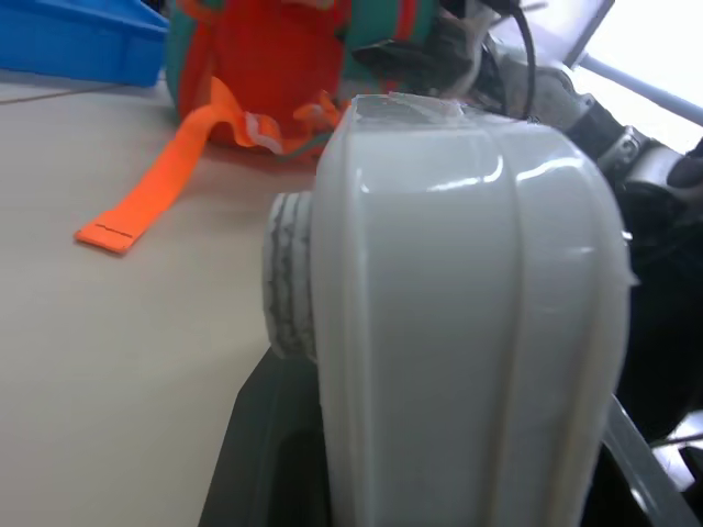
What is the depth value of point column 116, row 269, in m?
0.181
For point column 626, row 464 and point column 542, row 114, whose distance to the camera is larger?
point column 542, row 114
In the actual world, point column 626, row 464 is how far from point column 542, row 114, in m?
0.342
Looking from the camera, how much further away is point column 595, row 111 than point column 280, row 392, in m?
0.277
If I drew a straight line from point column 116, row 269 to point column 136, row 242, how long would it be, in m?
0.025
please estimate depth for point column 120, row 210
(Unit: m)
0.212
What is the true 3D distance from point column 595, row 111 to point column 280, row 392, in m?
0.373
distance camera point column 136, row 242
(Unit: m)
0.202
